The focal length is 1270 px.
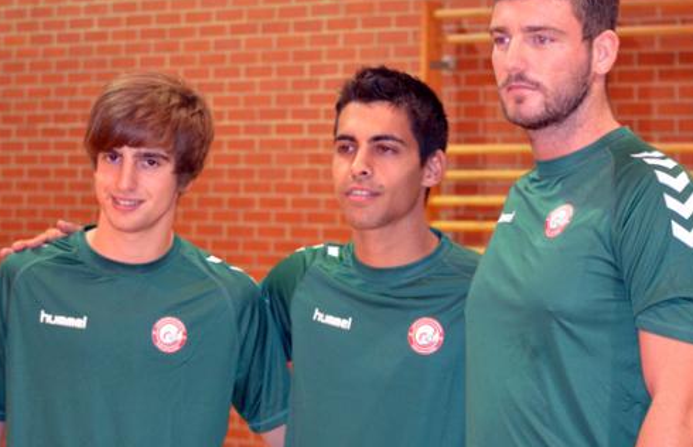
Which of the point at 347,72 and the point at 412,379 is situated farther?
the point at 347,72

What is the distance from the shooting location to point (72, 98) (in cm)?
808

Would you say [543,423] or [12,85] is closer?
[543,423]

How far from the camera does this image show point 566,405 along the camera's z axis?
2.13 m

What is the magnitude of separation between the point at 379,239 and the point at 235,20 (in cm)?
490

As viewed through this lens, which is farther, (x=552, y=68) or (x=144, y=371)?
(x=144, y=371)

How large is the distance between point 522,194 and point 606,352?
16.0 inches

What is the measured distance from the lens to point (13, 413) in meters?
2.65

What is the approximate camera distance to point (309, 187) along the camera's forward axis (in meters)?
7.29

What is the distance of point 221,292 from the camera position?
279cm

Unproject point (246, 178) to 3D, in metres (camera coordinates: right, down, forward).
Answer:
(-0.59, -0.26, 7.51)

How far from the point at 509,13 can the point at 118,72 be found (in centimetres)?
589

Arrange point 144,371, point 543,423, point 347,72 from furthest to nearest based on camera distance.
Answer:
point 347,72
point 144,371
point 543,423

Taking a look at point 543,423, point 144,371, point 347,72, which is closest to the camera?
point 543,423

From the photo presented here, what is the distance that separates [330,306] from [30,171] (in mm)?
5786

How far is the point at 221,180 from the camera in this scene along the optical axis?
7590 millimetres

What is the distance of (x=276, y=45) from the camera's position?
7.41 metres

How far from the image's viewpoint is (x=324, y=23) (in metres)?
7.25

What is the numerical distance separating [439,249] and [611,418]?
849 millimetres

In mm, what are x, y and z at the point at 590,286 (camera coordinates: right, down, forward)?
(403, 104, 2104)

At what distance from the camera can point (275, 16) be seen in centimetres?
742

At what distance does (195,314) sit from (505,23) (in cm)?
94

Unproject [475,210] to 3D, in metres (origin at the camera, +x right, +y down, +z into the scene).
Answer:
(0.69, -0.07, 6.81)
